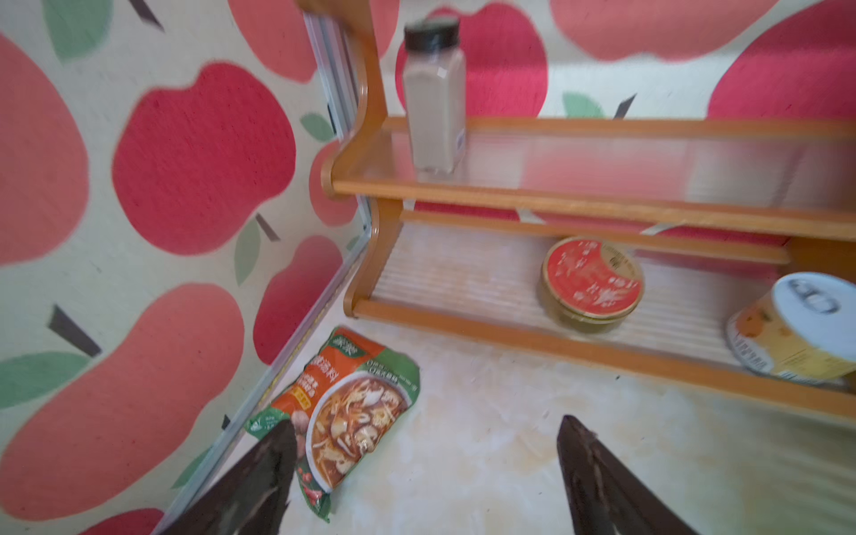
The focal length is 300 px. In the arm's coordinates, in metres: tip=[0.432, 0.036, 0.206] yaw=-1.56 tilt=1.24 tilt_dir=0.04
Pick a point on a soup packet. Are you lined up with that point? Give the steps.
Soup packet: at (353, 397)
Where the gripper would land if lowered vertically: (447, 517)
Error right in the picture ≈ -0.084 m
Error up in the picture ≈ 0.084 m
Picture right, in the arm's axes = (cos(yaw), sin(yaw)) = (cos(-1.56), sin(-1.56)) = (0.011, -1.000)
Picture up, in the arm's axes = (-sin(yaw), cos(yaw)) = (1.000, 0.011)
Move = error right × picture right + error up × picture up = -0.084 × (0.011, -1.000) + 0.084 × (1.000, 0.011) = (0.083, 0.085) m
Target = tip + move = (0.432, 0.036) + (0.083, 0.085) = (0.515, 0.121) m
Length of the move = √(0.083² + 0.085²) = 0.119 m
Lined up (within 0.02 m)? 0.119 ≥ 0.02, so no
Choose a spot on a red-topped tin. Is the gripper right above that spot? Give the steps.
Red-topped tin: at (594, 279)
Where the gripper would land if lowered vertically: (447, 517)
Error right in the picture ≈ 0.168 m
Error up in the picture ≈ 0.178 m
Picture right, in the arm's axes = (cos(yaw), sin(yaw)) = (cos(-1.56), sin(-1.56)) = (0.011, -1.000)
Picture up, in the arm's axes = (-sin(yaw), cos(yaw)) = (1.000, 0.011)
Move = error right × picture right + error up × picture up = 0.168 × (0.011, -1.000) + 0.178 × (1.000, 0.011) = (0.180, -0.166) m
Target = tip + move = (0.432, 0.036) + (0.180, -0.166) = (0.612, -0.130) m
Length of the move = √(0.180² + (-0.166)²) = 0.245 m
Lined up (within 0.02 m)? 0.245 ≥ 0.02, so no
